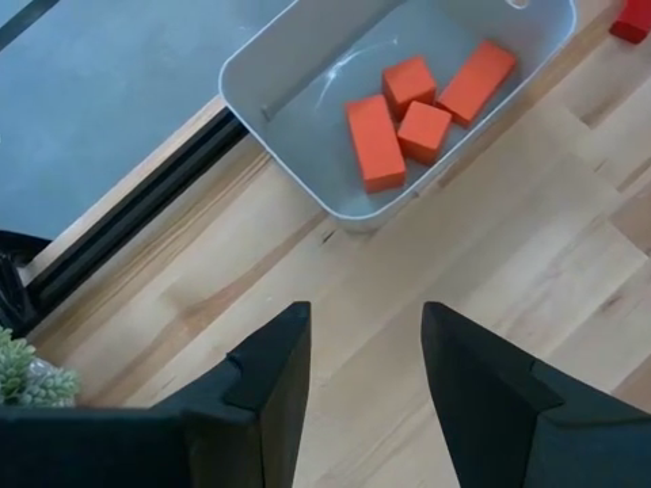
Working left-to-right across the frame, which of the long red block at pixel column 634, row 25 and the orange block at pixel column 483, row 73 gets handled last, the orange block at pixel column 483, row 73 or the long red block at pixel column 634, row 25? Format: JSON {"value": "the long red block"}
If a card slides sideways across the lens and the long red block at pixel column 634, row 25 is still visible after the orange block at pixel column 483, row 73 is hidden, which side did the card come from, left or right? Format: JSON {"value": "left"}
